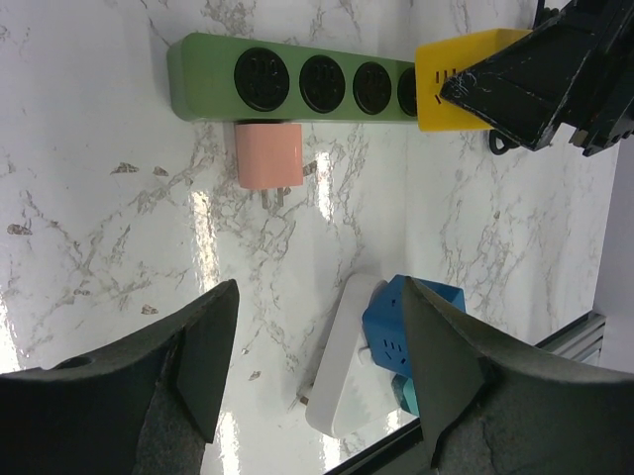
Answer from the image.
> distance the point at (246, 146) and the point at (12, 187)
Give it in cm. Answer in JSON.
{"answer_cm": 13}
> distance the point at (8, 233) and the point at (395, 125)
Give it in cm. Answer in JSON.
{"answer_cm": 29}
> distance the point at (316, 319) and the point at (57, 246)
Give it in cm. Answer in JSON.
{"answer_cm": 20}
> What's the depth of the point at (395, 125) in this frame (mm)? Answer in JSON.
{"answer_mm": 346}
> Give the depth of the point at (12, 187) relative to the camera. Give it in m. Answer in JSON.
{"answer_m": 0.20}
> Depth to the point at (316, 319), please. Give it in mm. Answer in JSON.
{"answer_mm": 337}
